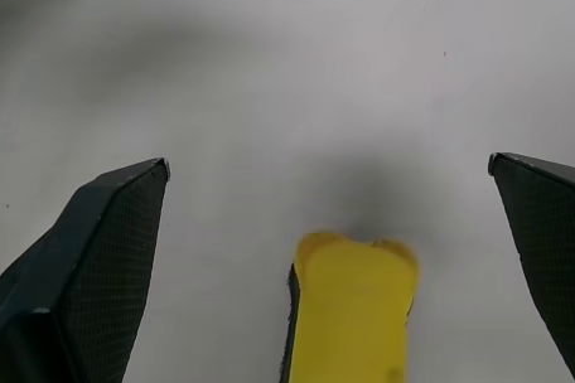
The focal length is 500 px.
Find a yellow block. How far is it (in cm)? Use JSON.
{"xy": [356, 286], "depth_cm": 13.2}
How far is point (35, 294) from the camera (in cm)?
6.0
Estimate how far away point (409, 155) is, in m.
0.164
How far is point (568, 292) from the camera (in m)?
0.076
